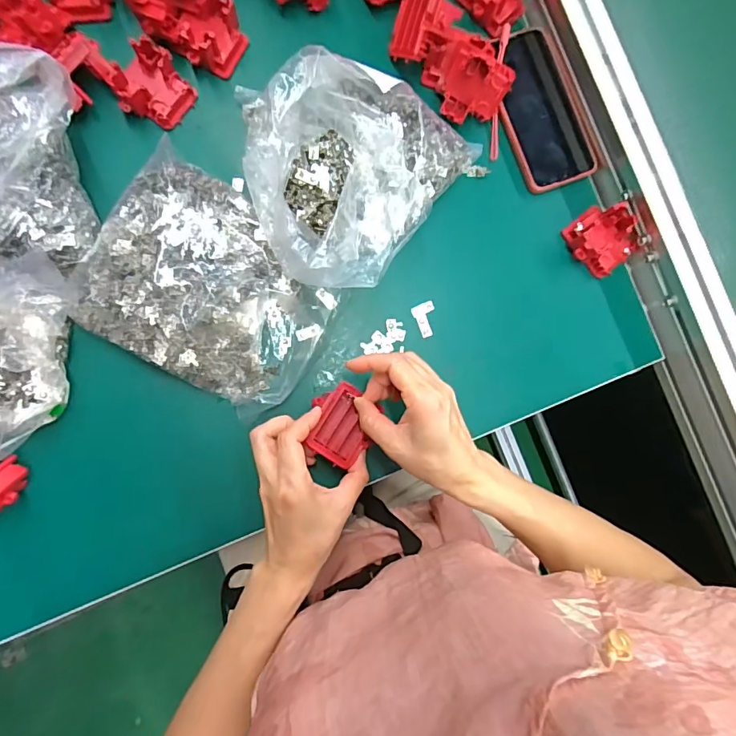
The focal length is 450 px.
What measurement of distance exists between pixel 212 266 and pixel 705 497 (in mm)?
578

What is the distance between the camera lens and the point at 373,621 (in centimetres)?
31.3

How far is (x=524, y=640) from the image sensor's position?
0.25 meters

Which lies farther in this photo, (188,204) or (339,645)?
(188,204)

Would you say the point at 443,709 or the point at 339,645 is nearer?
the point at 443,709

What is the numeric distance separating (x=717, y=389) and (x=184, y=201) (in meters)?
0.53

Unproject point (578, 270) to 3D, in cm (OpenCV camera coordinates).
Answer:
(22.1, -10.2, 47.6)

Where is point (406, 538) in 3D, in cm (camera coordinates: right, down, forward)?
(3.7, 16.6, 44.2)

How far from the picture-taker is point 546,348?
1.642 ft

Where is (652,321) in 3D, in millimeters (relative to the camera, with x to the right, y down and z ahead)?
(306, -50, 487)

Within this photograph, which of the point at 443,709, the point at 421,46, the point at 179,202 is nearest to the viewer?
the point at 443,709

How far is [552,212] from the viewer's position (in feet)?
1.57

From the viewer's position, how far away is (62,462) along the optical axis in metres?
0.41

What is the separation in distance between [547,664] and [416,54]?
19.85 inches

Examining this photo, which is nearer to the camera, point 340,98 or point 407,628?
point 407,628

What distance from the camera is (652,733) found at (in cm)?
19.0

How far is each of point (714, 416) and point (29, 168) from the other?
656 millimetres

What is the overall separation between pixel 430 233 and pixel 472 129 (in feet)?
0.40

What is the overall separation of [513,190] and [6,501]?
55.3cm

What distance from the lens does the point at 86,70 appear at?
0.41 metres

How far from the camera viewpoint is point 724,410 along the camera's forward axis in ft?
1.45

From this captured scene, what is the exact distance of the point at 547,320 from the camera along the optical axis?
496 millimetres

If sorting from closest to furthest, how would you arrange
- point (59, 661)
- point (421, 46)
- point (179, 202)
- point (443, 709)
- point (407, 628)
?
point (443, 709) → point (407, 628) → point (179, 202) → point (421, 46) → point (59, 661)
